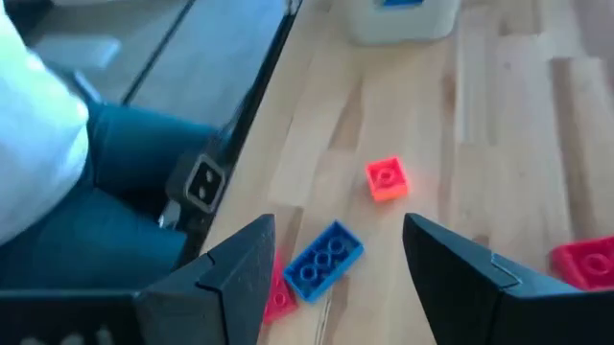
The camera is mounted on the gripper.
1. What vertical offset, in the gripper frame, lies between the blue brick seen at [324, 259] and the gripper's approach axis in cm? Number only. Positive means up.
-10.3
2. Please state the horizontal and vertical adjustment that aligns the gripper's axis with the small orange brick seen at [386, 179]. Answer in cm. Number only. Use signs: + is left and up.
-5.4, -4.8
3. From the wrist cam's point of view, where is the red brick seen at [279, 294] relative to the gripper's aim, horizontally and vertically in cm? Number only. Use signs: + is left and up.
3.8, -12.3
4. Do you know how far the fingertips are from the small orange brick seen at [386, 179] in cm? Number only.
18.0
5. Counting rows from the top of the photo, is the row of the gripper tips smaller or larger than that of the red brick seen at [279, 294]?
smaller
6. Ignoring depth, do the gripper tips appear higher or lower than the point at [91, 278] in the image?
higher
